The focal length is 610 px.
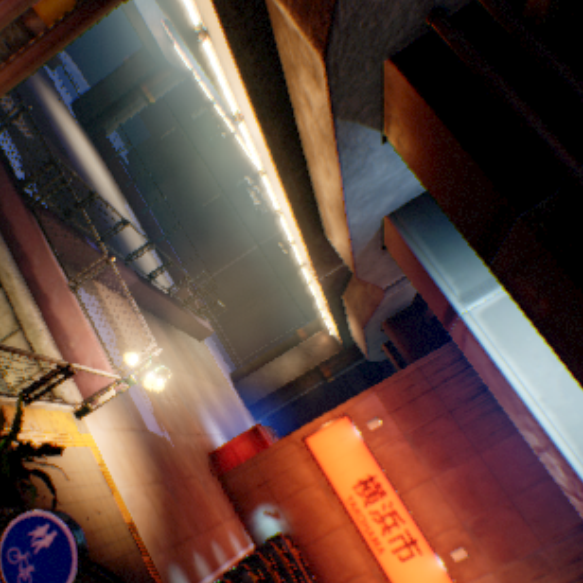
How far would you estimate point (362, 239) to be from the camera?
45.3 feet

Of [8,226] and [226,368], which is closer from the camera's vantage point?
[8,226]

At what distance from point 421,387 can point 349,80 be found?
534 inches

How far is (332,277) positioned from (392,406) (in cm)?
453

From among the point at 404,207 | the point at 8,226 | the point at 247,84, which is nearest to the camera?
the point at 247,84

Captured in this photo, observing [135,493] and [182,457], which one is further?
[182,457]

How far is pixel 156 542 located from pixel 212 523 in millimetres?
4480

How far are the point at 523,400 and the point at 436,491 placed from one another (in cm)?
802

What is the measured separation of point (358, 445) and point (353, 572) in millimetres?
3882

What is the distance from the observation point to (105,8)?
516 cm

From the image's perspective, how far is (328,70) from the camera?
24.7 feet

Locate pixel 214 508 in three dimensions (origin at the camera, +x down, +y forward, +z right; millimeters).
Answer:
(6498, 17480, -2312)

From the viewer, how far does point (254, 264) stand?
48910mm

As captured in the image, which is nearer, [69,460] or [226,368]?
[69,460]

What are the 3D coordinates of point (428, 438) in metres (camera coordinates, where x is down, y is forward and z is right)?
(4.59, 19.47, 4.04)

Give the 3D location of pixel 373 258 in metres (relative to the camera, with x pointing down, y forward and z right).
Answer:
(-0.73, 15.65, 1.86)

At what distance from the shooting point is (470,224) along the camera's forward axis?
8.99m

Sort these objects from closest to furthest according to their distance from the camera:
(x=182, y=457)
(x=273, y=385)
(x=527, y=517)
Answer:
1. (x=182, y=457)
2. (x=527, y=517)
3. (x=273, y=385)

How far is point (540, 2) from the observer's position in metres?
7.38

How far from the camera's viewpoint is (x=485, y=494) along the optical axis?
1889cm

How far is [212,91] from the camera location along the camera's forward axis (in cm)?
3376

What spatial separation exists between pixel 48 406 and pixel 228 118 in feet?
80.9

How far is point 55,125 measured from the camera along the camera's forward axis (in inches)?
1209
